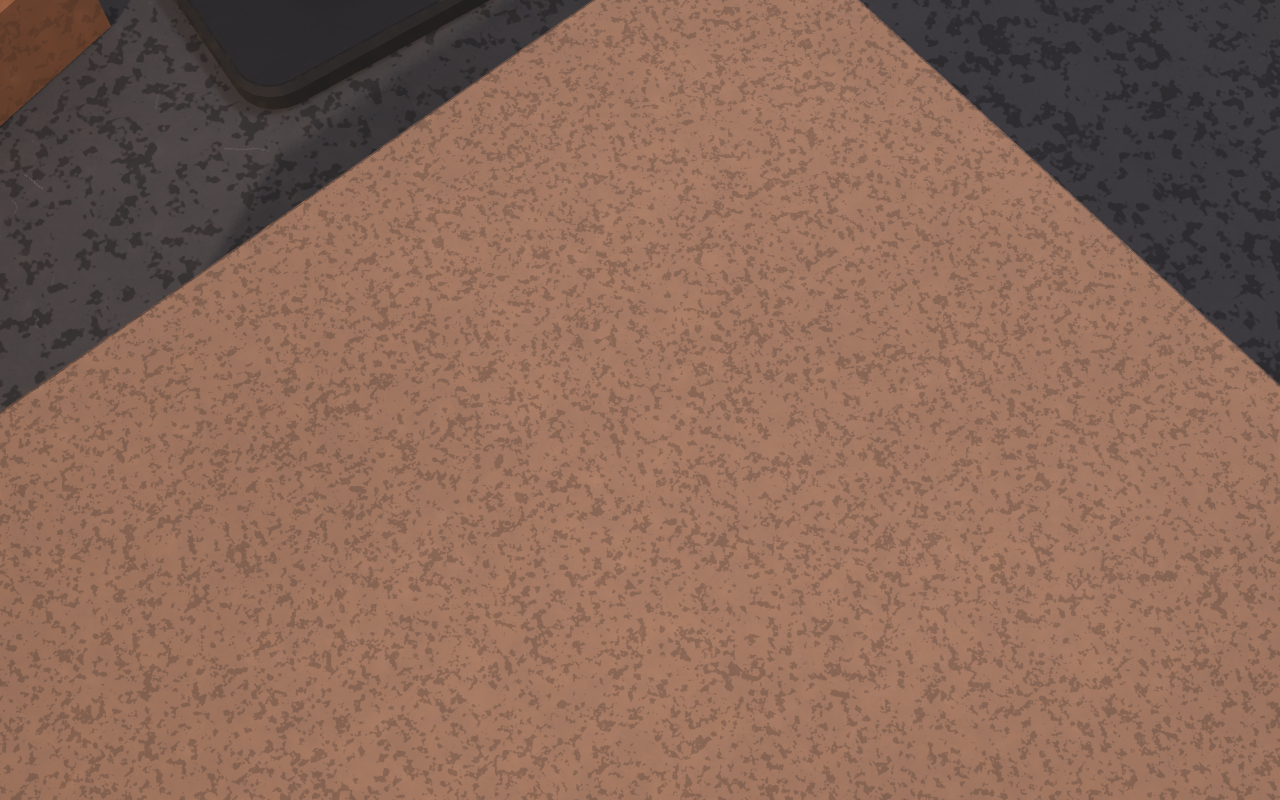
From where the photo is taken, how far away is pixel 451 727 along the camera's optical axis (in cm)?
24.2

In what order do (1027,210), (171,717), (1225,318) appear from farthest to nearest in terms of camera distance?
(1225,318) > (1027,210) > (171,717)

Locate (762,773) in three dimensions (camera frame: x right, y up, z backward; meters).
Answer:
(0.018, -0.055, -0.240)

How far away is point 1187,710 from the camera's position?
24.4 centimetres

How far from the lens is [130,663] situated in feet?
0.805

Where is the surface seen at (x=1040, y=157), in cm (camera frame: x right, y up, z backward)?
(9.0, 5.4, -36.5)

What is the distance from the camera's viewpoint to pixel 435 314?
26.9cm

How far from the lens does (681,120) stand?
0.931 feet

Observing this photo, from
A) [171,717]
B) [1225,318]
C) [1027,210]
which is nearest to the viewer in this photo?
[171,717]

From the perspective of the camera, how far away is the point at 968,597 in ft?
0.823

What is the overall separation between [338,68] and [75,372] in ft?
0.409

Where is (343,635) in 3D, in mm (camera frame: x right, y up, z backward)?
(-45, -36, -247)

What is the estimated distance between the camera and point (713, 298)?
0.270m

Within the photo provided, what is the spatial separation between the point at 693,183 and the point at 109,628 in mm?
119

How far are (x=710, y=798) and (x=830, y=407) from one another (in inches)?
2.57

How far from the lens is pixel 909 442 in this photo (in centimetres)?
26.1

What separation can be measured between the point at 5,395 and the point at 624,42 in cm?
15.2

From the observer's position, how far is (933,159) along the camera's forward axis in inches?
11.07

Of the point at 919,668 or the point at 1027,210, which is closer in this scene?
the point at 919,668

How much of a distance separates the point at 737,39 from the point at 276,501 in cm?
11.5

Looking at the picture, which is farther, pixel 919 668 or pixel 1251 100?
pixel 1251 100

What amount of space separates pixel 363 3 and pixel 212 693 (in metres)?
0.183
